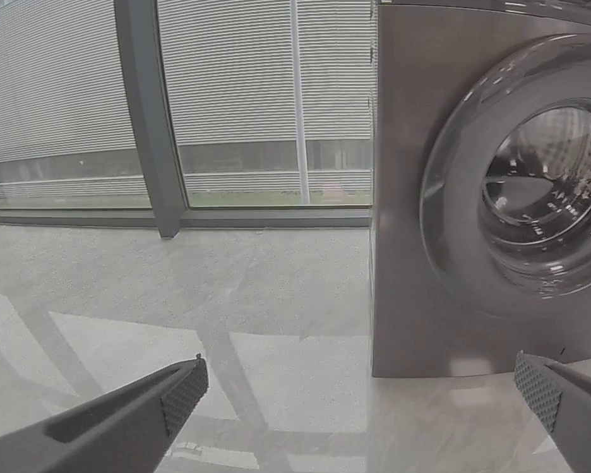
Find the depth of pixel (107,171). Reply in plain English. Pixel (107,171) is at a depth of 55.2 in.
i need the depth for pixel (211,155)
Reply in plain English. Pixel (211,155) appears at a camera distance of 50.8 in.
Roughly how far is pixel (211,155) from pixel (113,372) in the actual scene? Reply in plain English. Between pixel (211,155) and pixel (113,372), the distance is 33.5 in.
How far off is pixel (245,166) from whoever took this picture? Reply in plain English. The distance between the lens and pixel (245,166) is 50.9 in.
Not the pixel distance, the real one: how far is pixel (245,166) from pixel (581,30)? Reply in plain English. Between pixel (245,166) and pixel (581,30), the distance is 46.0 in.
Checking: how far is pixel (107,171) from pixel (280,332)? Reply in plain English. A straight line from pixel (107,171) to pixel (280,332) would be 43.9 in long.
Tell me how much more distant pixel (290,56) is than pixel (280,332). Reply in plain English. The depth gap between pixel (280,332) and the farther pixel (290,56) is 7.1 in.
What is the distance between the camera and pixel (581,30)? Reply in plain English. The camera is separated from pixel (581,30) by 10.4 in.
